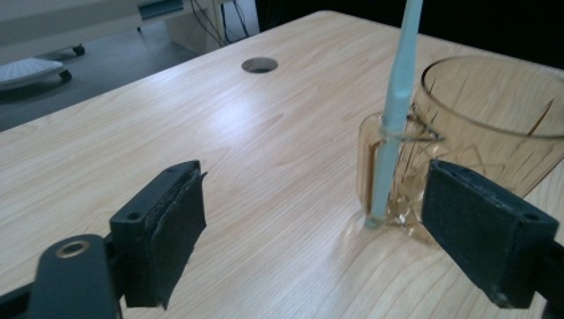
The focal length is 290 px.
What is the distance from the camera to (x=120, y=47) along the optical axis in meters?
1.869

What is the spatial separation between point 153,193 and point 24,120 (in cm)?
168.8

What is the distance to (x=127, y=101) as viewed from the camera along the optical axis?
0.328m

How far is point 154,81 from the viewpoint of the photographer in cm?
36.1

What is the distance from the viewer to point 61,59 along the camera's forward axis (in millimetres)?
1749

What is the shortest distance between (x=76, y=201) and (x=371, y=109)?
0.285 metres

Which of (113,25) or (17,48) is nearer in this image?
(17,48)

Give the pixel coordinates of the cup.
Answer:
[492, 126]

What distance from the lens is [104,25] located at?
1.181m

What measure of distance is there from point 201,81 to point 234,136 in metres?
0.121

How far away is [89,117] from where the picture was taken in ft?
1.007

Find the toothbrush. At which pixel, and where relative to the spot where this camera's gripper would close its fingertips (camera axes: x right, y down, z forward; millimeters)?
(398, 106), offset (47, -33, 26)

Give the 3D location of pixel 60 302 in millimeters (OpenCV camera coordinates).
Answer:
(-36, 23, 47)

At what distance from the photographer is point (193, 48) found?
69.97 inches

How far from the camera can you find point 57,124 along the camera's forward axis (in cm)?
30.0

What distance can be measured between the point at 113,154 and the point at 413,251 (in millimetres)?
261

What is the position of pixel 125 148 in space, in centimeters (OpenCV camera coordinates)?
(-14.8, -1.1, 27.1)

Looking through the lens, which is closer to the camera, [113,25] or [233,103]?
[233,103]

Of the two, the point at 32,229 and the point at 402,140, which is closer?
the point at 402,140
